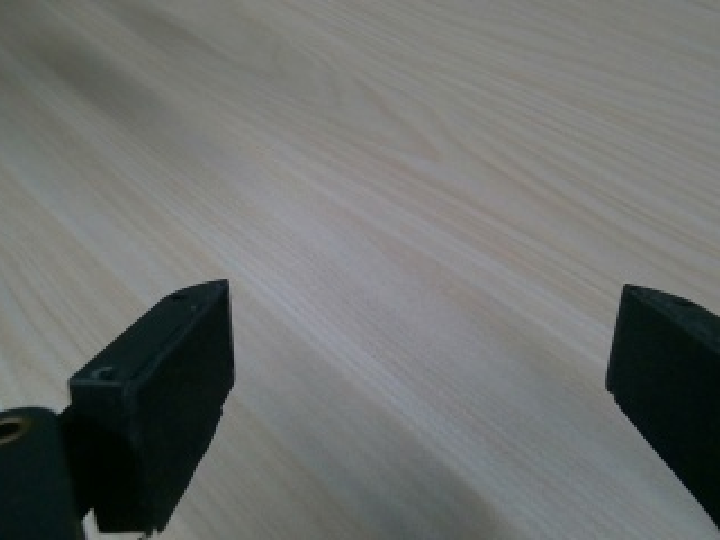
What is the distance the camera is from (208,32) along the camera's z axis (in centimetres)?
27.5

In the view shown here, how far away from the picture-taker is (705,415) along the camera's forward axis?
2.75 inches

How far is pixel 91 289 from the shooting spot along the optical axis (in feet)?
0.566

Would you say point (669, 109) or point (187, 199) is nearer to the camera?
point (187, 199)

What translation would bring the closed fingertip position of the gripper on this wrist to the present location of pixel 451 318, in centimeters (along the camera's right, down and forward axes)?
(2.0, 1.0, 5.7)

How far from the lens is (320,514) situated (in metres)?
0.132

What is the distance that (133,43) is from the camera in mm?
265

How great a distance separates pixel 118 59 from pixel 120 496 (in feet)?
0.827

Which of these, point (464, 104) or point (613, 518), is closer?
point (613, 518)

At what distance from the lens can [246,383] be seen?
6.04 inches

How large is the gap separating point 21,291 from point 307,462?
0.385 feet

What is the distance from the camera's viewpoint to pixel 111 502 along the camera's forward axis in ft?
0.228

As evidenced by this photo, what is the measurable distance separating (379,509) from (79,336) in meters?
0.110

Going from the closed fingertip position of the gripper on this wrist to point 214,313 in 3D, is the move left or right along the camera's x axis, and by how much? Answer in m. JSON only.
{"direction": "left", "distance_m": 0.038}

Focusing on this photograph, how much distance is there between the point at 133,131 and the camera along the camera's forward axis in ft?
0.729

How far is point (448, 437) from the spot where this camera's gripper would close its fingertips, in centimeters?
5.6

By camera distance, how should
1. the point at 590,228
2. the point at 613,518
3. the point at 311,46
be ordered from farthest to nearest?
the point at 311,46 > the point at 590,228 > the point at 613,518

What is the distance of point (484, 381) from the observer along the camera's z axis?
15.5 centimetres

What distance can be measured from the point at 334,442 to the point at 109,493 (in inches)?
3.21

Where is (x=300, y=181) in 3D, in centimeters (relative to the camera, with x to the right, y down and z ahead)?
(-2.5, -3.7, 20.7)

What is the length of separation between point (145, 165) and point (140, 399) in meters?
0.169

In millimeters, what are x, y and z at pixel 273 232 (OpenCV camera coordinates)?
(-33, -14, 190)

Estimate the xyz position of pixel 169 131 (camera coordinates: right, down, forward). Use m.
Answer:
(-0.086, -0.063, 0.223)

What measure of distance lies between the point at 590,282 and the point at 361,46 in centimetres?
17.9

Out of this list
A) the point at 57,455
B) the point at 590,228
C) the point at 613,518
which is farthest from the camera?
the point at 590,228

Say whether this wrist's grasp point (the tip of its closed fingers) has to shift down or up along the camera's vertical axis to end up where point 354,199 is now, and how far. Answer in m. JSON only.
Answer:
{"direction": "up", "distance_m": 0.036}

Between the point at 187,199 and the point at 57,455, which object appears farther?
the point at 187,199
